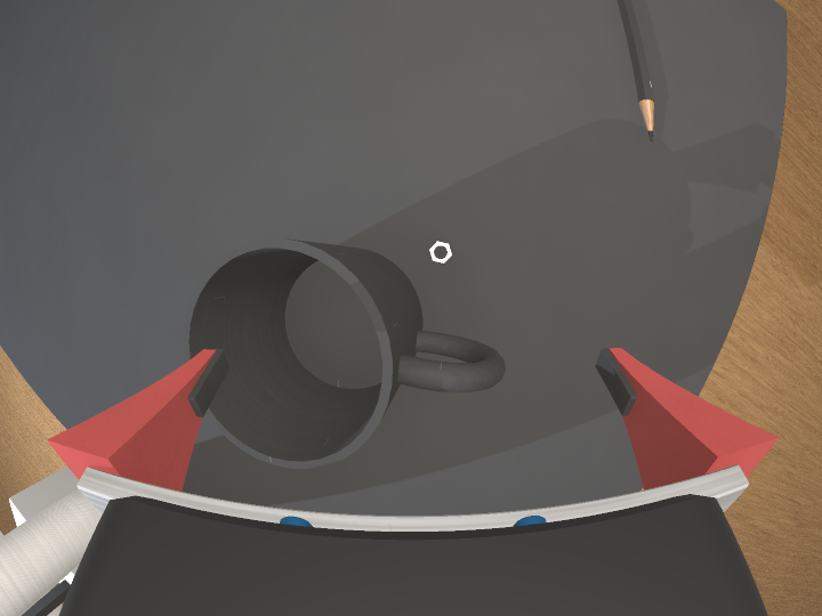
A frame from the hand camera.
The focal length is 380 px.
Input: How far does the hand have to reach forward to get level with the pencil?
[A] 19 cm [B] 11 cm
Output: [B] 11 cm
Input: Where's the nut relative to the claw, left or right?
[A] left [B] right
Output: [B] right
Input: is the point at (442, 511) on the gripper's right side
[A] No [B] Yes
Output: [B] Yes
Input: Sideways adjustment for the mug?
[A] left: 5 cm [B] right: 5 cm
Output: [A] left: 5 cm
